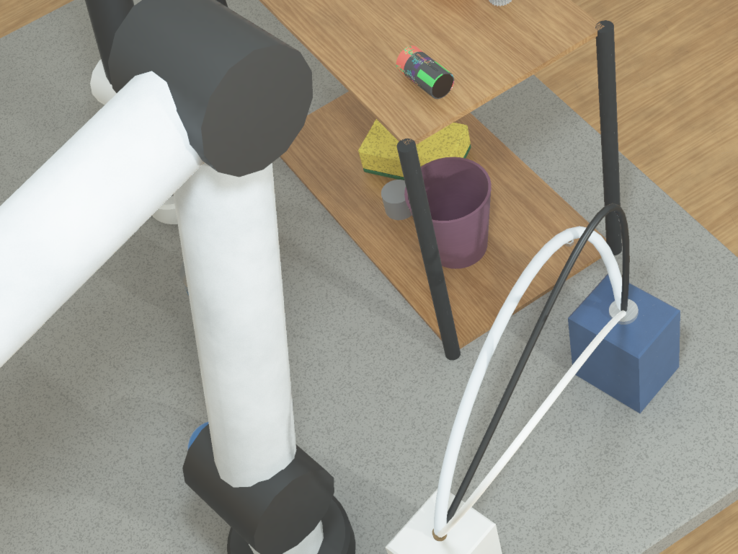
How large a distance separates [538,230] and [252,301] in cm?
55.9

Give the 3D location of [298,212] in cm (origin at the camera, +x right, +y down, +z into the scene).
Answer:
(-8.3, -7.5, 149.4)

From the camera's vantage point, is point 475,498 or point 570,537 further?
point 570,537

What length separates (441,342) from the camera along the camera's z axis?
1346 mm

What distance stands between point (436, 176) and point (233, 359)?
487mm

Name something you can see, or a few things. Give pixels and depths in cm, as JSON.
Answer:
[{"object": "cup", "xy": [455, 200], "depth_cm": 140.5}, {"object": "battery", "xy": [424, 72], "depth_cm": 110.3}]

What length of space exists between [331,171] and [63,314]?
1.152 feet

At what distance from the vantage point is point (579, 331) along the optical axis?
4.002 ft

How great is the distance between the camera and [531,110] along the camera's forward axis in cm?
152.7

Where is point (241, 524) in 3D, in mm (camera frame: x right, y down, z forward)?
(-107, 207, 1069)

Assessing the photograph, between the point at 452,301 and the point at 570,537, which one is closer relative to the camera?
the point at 570,537

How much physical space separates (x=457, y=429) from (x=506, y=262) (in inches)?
12.82

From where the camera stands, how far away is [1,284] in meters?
0.752

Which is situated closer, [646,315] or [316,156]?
[646,315]

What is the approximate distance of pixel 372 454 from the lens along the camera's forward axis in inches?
50.32

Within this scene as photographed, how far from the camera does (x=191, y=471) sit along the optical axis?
1104mm

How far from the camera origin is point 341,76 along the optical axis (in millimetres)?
1154

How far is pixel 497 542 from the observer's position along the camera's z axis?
1145 mm
